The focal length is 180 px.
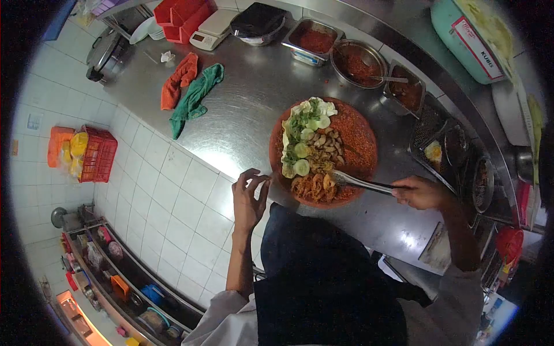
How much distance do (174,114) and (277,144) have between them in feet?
1.366

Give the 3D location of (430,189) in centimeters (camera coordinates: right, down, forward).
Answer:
(30.8, 4.5, 26.8)

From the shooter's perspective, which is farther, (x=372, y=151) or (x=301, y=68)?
(x=301, y=68)

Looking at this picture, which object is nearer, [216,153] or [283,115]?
[283,115]

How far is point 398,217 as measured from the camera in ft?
1.762

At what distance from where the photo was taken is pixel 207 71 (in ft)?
1.801

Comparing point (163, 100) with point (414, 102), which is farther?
point (163, 100)

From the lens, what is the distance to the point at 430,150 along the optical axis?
48.9cm

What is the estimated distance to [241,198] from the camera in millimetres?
396

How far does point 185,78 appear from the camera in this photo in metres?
0.555

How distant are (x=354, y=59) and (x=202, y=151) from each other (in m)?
0.628

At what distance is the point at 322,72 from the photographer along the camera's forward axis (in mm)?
581

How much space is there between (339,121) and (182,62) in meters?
0.671

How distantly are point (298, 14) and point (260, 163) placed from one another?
22.33 inches

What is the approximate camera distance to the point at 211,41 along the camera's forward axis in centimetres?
53.4

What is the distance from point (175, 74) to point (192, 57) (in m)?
0.103

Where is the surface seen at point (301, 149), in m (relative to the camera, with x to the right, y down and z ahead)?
(0.060, -0.054, 0.512)

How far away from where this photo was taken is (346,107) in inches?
20.06

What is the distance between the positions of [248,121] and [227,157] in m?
0.137

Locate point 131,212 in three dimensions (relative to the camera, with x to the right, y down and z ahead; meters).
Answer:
(-1.701, 0.502, 1.420)

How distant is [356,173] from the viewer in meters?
0.514
